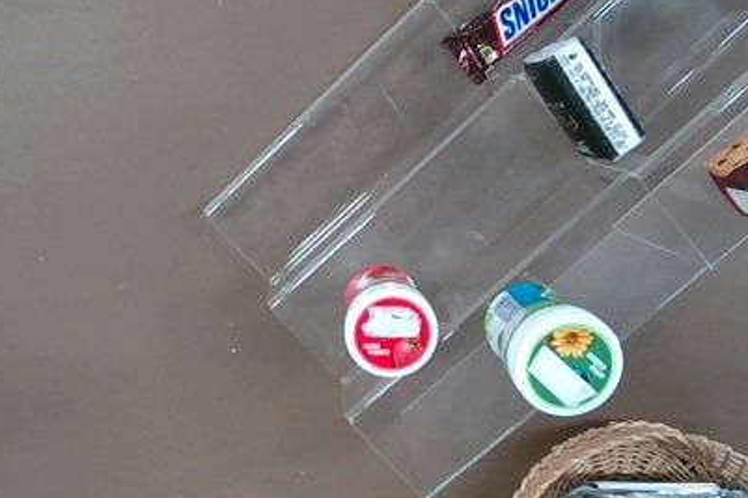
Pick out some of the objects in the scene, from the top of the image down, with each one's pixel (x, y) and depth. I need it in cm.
chocolate bar: [575, 86]; 42.0 cm
white red-labeled container: [390, 327]; 42.2 cm
white red-labeled container: [564, 359]; 35.7 cm

